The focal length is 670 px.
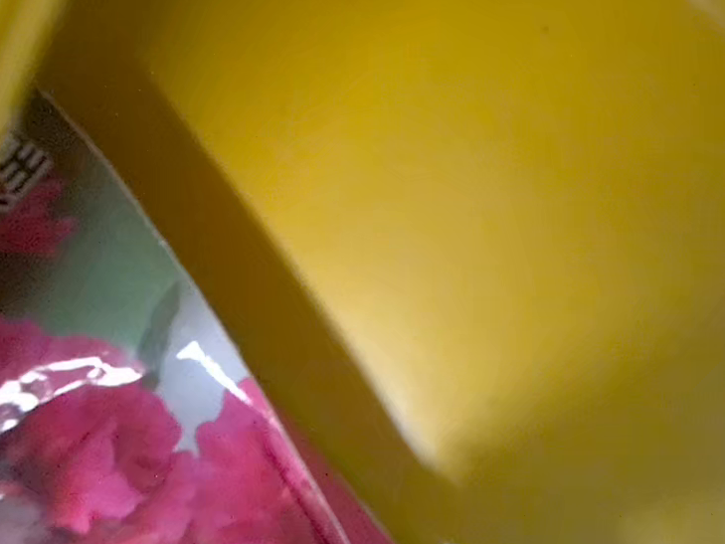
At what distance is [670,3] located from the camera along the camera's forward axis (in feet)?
0.275

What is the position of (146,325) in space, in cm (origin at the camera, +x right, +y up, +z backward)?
(-3.2, -0.7, -10.0)

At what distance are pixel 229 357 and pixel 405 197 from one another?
34 millimetres

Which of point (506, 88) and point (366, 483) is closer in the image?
point (506, 88)

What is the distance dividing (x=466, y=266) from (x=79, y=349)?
0.059 meters

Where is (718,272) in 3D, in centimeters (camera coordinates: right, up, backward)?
(4.8, 0.0, -9.0)

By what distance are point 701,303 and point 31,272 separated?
0.318 ft

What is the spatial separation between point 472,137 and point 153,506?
0.068 metres

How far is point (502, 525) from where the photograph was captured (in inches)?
4.22

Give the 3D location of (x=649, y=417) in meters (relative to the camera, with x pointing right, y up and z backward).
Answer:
(0.042, -0.019, -0.097)

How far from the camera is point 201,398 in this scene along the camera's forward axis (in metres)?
0.099

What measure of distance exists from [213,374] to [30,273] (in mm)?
31

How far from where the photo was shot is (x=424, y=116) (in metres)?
0.096

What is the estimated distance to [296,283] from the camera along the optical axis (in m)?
0.108

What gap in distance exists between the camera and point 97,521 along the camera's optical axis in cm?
9.9

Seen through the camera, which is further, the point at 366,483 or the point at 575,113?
the point at 366,483

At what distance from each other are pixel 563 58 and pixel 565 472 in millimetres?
57

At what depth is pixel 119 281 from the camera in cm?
10.0

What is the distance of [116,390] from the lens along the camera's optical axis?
101 millimetres

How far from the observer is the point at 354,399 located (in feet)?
0.361
